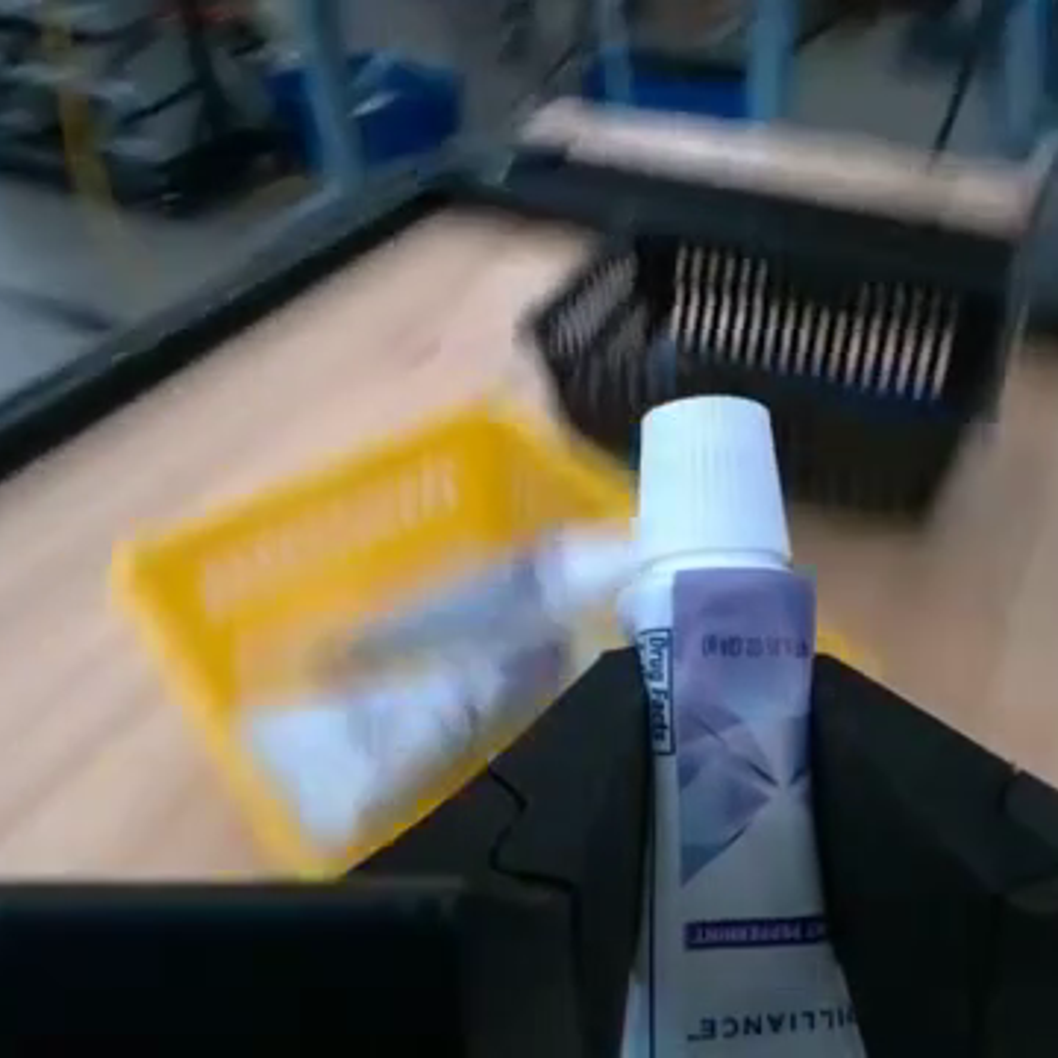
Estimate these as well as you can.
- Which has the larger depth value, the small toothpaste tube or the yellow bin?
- The yellow bin
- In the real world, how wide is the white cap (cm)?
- 1.6 cm
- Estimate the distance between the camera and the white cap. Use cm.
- 10.5 cm
